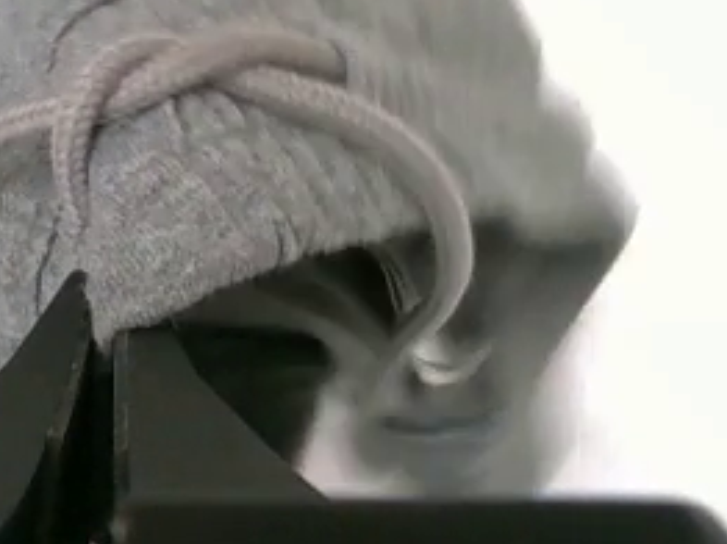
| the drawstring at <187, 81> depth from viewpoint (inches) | 5.5 |
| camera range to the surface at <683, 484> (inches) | 16.5 |
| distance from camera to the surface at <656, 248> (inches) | 16.1 |
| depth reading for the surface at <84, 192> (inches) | 5.3 |
